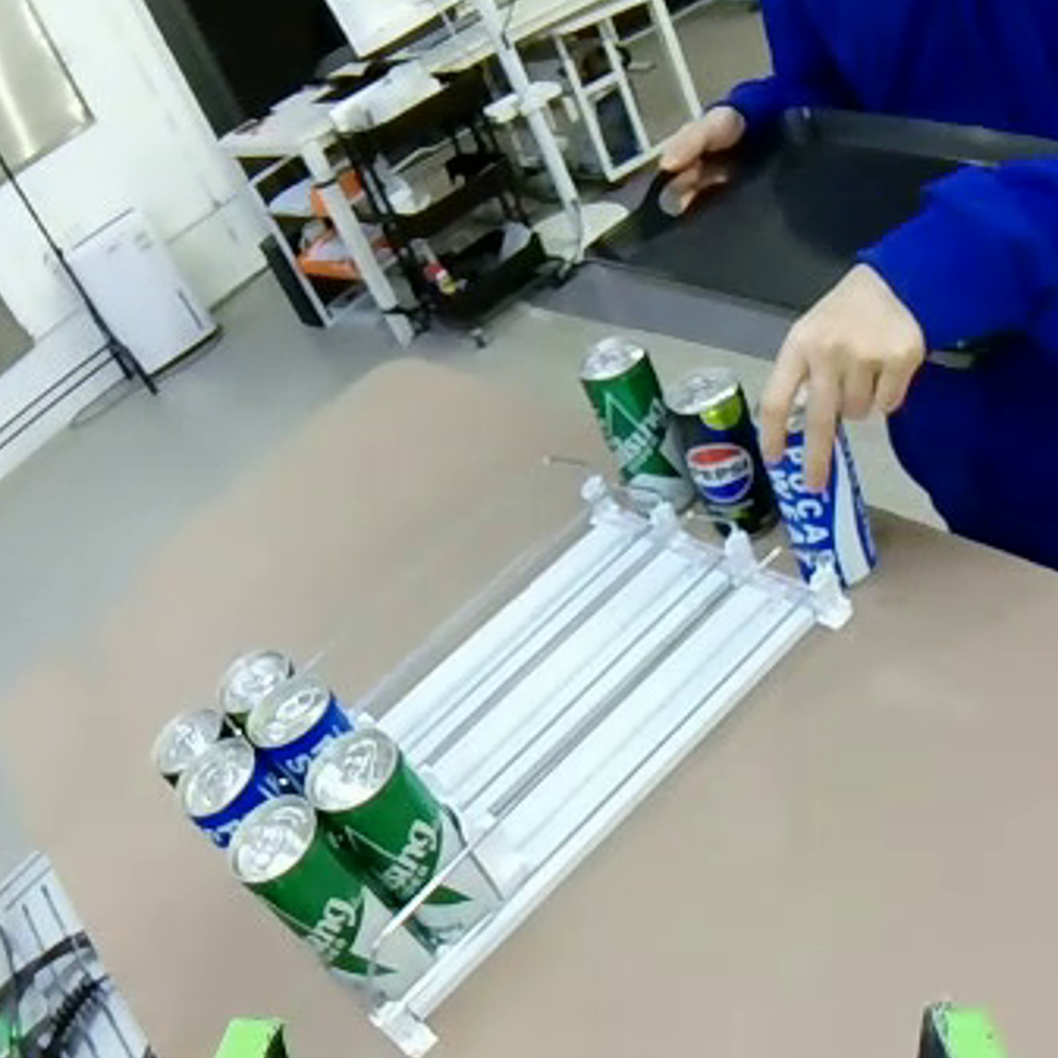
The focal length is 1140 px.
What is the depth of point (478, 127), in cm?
299.1
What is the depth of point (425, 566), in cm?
90.6
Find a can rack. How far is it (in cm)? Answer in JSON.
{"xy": [572, 682], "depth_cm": 74.3}
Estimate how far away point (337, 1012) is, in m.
0.64
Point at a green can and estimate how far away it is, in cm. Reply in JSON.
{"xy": [368, 798], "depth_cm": 53.9}
